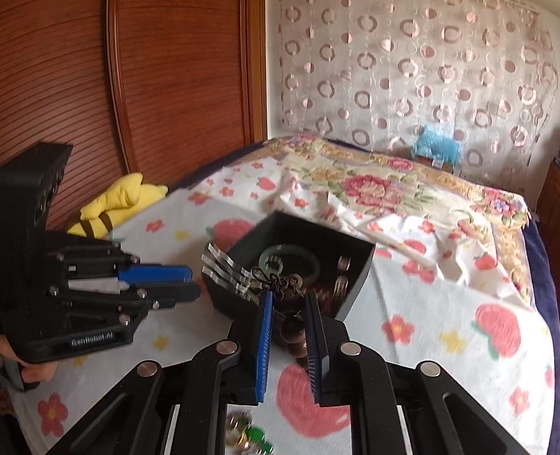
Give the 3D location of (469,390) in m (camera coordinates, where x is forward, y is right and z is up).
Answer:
(0.160, 0.179, -0.154)

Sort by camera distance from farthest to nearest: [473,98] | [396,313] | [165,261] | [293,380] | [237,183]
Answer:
[473,98] > [237,183] > [165,261] > [396,313] > [293,380]

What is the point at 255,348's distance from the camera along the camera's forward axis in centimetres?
7.8

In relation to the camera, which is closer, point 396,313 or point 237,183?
point 396,313

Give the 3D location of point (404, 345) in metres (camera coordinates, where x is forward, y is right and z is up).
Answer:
(0.216, 0.122, -0.116)

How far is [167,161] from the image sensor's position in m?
0.978

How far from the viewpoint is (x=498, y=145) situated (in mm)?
1300

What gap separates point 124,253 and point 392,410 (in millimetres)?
201

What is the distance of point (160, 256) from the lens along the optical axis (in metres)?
0.336

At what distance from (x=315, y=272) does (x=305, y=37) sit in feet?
6.982

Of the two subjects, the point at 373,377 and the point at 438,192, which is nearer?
the point at 373,377

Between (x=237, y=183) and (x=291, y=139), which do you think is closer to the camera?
(x=237, y=183)

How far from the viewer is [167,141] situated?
94.2cm

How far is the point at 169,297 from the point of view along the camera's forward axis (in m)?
0.165

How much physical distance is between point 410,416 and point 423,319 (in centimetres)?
22.2

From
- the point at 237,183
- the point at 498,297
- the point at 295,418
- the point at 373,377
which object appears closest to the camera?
the point at 373,377

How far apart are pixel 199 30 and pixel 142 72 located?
0.334m

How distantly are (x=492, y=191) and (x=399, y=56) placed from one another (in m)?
1.169

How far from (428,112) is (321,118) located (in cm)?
89.4

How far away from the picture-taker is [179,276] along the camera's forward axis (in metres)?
0.193

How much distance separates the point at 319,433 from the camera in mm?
156

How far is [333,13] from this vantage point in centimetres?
146.2

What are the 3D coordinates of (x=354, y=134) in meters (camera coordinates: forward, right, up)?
(1.962, 0.601, 0.760)
